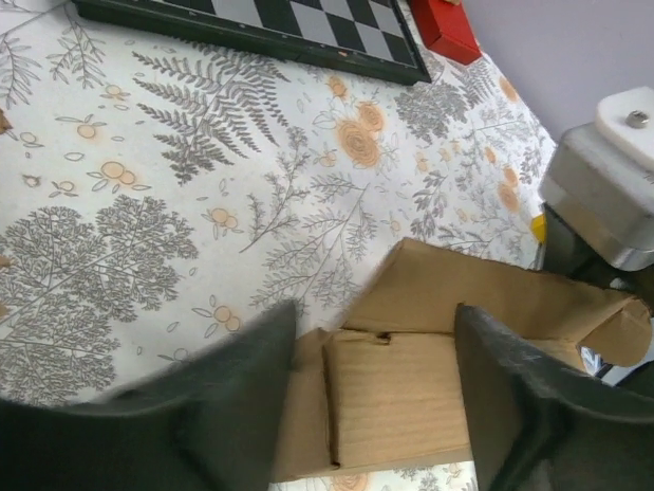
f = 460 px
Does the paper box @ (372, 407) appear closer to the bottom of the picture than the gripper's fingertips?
yes
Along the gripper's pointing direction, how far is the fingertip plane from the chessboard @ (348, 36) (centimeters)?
approximately 32.2 cm
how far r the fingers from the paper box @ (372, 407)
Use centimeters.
approximately 4.5 cm
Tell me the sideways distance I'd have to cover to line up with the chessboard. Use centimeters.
left: 3.1 cm
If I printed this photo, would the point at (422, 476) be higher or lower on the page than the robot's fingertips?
lower
